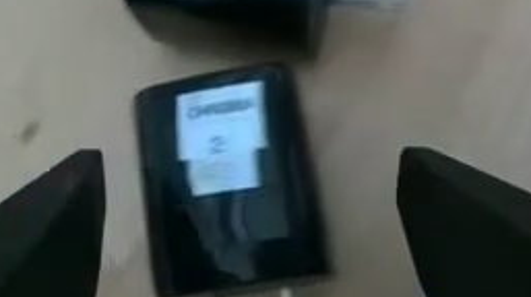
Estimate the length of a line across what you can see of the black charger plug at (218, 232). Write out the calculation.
True span ≈ 3.0 cm
Edges: (149, 244), (320, 215)
Span in pixels = √((320 − 149)² + (244 − 215)²) = 173 px
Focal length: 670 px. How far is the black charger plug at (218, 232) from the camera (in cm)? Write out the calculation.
Distance = focal length × true span ÷ span in pixels = 670 × 3.0 ÷ 173 = 11.6 cm
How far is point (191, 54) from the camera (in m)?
0.160
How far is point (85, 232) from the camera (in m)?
0.090
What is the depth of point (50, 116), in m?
0.163
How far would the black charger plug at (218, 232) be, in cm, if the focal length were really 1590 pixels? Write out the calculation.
Distance = focal length × true span ÷ span in pixels = 1590 × 3.0 ÷ 173 = 27.6 cm
